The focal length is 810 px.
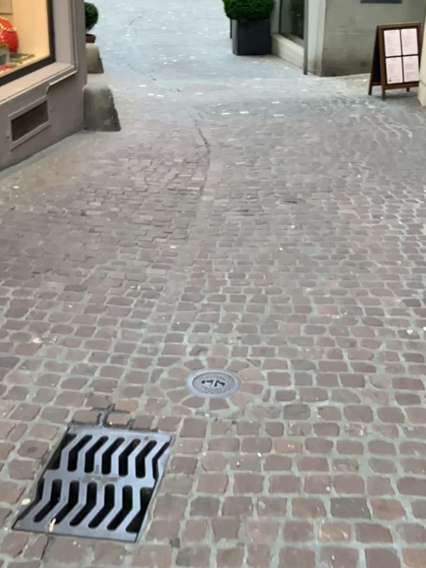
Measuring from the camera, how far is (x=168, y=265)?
4263mm

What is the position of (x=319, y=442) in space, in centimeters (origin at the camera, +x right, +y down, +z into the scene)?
(35, 53, 271)

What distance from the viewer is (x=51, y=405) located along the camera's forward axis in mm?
2957

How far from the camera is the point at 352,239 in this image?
465 centimetres

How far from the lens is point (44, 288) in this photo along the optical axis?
392cm

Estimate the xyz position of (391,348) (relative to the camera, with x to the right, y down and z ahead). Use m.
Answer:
(0.74, 0.27, 3.36)

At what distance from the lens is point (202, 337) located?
3481 millimetres

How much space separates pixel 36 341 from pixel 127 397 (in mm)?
587

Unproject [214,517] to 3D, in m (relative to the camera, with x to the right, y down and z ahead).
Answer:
(0.00, 0.67, 2.37)

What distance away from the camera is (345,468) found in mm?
2568

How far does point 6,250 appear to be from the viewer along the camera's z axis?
440 cm

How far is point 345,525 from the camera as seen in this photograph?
2.31 meters

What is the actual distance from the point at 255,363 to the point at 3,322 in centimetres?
113

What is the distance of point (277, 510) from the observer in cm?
239
